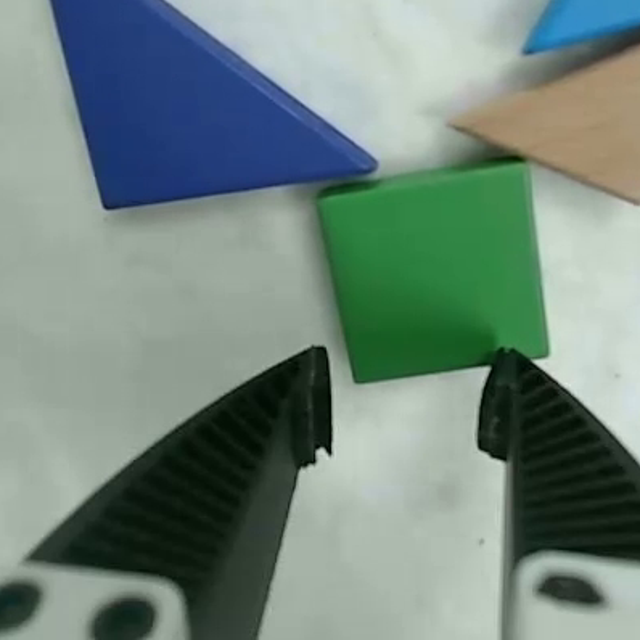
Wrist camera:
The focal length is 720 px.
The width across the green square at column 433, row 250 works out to 3 centimetres.
